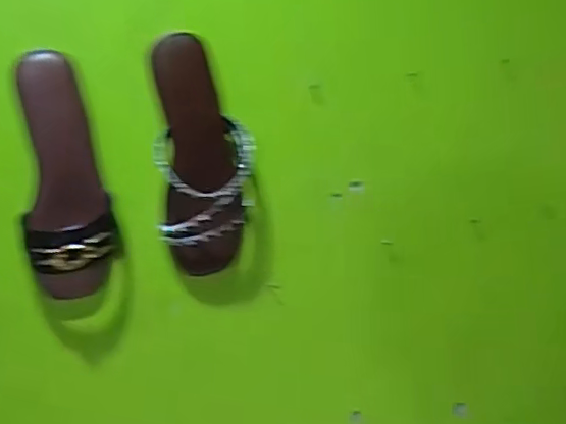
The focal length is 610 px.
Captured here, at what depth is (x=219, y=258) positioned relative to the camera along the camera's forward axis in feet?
2.196

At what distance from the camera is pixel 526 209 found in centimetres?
77.9

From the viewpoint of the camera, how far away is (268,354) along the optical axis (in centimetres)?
102.5

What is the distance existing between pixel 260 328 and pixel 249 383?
0.091 metres

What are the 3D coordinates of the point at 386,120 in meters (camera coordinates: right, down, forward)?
(0.114, -0.102, 0.693)

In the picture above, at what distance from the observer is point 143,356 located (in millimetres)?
902

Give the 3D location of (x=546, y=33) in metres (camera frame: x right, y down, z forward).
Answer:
(0.293, -0.200, 0.712)

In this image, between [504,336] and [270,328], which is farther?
[270,328]

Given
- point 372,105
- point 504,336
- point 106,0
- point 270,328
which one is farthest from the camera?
point 270,328

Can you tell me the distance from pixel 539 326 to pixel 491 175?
0.241 meters

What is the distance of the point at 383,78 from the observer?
0.678 meters

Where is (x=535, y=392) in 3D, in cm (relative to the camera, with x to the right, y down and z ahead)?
(36.2, 26.1, 90.8)

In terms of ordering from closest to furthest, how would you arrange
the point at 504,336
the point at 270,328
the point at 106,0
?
1. the point at 106,0
2. the point at 504,336
3. the point at 270,328

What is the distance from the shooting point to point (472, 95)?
71.3cm

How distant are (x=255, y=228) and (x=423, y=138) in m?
0.219

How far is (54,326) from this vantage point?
645 millimetres

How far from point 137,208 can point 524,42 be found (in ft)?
1.528

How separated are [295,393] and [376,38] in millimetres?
596

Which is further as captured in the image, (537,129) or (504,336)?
(504,336)

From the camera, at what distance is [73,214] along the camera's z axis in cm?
59.5

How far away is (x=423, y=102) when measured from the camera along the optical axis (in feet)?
2.289

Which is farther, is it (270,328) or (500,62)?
(270,328)

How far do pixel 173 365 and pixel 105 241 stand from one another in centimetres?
40.6
